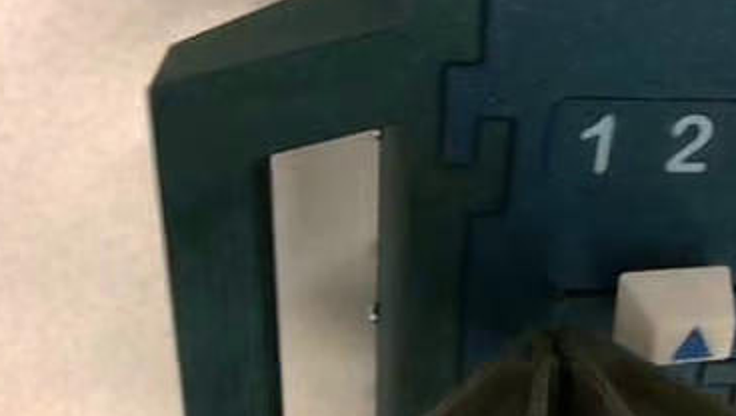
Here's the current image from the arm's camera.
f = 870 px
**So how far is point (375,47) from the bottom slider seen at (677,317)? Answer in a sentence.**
They're about 2.5 inches apart.

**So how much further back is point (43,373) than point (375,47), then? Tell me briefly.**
Roughly 5.2 inches.

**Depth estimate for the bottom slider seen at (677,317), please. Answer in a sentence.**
The depth is 5.3 inches.

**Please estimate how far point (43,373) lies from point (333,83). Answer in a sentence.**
The distance is about 6.6 inches.

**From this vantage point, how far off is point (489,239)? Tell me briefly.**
Close to 5.5 inches.

